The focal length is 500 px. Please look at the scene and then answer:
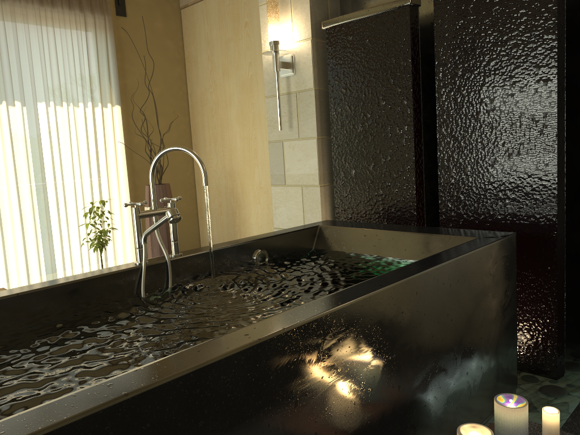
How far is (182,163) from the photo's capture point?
4.68 metres

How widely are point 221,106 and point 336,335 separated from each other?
133 inches

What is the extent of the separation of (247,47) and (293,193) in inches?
54.7

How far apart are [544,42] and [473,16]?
0.37m

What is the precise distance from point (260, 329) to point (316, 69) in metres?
2.35

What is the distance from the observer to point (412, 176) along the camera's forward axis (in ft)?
9.17

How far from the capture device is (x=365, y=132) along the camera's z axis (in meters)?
2.97

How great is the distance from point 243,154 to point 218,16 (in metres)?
1.18

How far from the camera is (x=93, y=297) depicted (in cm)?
184

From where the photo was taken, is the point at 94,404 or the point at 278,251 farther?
the point at 278,251

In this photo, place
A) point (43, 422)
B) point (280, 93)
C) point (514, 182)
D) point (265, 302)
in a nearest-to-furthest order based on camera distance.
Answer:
point (43, 422), point (265, 302), point (514, 182), point (280, 93)

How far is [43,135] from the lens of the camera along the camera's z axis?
376cm

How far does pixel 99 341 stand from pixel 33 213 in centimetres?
263

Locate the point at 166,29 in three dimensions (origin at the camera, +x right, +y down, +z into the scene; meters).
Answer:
(-1.11, -1.62, 4.51)

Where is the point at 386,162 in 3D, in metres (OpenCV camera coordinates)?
(0.56, -0.27, 2.90)

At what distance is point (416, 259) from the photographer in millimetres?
2257

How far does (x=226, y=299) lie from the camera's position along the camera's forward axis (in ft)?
6.00

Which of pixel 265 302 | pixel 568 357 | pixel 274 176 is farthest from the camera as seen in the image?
pixel 274 176

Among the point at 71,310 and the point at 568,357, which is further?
the point at 568,357

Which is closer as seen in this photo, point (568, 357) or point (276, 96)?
point (568, 357)

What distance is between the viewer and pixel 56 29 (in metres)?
3.80

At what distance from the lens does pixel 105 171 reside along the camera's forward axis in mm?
4122

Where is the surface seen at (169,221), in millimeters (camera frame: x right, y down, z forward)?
(-450, 44, 1877)
